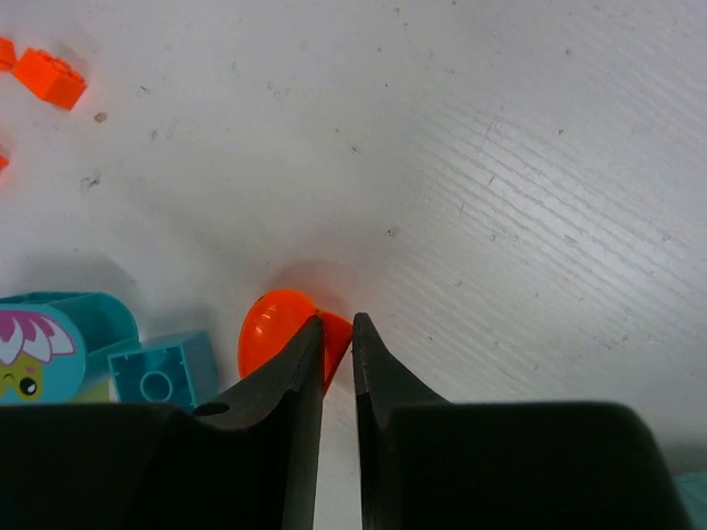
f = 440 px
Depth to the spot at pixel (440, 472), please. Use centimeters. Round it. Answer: It's 3 centimeters away.
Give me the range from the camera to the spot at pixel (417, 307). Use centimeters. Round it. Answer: It's about 17 centimeters away.
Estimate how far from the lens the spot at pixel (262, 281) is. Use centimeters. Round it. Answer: It's roughly 18 centimeters from the lens.
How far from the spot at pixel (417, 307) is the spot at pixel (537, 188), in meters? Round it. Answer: They're about 0.06 meters apart.
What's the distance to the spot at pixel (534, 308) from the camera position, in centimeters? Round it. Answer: Depth: 17 centimeters.
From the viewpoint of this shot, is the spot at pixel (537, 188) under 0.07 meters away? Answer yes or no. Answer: No.
